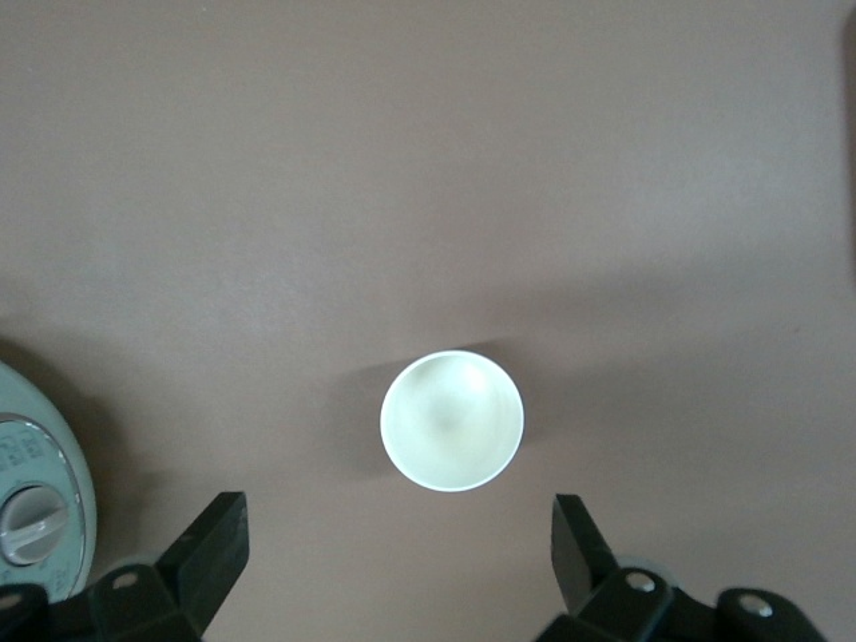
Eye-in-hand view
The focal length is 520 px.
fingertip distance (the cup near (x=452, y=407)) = 198 millimeters
